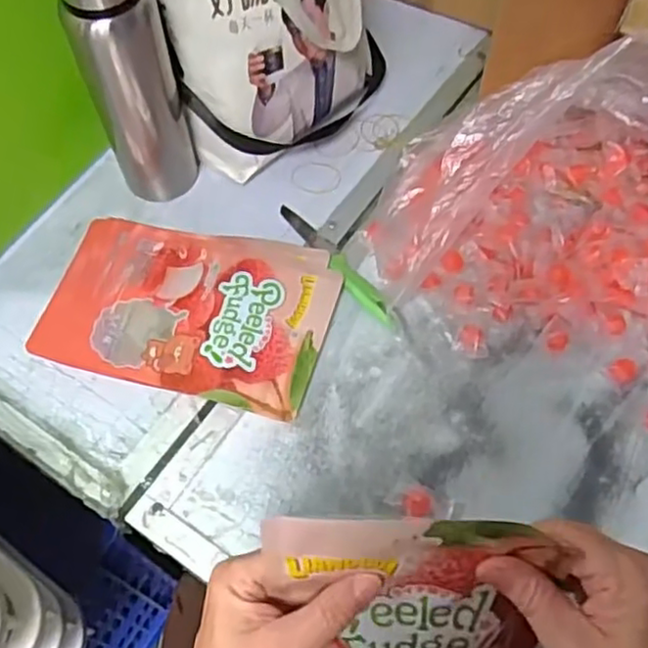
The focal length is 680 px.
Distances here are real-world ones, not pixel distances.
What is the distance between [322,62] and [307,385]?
1.025ft

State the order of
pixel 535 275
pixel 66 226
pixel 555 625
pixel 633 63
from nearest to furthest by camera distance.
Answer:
pixel 555 625 < pixel 633 63 < pixel 535 275 < pixel 66 226

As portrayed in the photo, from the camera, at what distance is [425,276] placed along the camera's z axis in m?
0.629

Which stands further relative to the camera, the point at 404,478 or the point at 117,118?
the point at 117,118

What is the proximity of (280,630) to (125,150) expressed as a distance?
488 millimetres

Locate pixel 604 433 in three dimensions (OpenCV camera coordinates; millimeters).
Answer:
(237, 92, 573)

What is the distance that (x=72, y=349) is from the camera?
2.018 ft

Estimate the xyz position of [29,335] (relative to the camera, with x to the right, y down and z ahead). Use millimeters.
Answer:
(-270, 10, 622)

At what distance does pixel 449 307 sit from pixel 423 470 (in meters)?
0.160

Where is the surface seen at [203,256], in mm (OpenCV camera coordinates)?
(-117, -65, 656)

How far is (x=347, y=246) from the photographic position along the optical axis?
0.677m

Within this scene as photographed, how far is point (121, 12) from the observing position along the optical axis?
53.0cm

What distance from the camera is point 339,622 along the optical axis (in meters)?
0.339

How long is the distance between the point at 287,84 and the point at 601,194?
321 mm

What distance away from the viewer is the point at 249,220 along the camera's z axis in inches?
27.32

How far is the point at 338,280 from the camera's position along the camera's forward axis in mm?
639

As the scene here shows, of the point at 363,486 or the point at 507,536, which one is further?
the point at 363,486

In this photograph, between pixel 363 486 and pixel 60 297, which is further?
pixel 60 297

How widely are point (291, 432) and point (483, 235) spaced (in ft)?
0.888

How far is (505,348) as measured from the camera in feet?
2.015

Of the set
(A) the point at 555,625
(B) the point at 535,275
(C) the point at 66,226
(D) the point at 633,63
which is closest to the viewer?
(A) the point at 555,625

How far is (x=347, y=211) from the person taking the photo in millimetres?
697

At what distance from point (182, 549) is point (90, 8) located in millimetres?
425
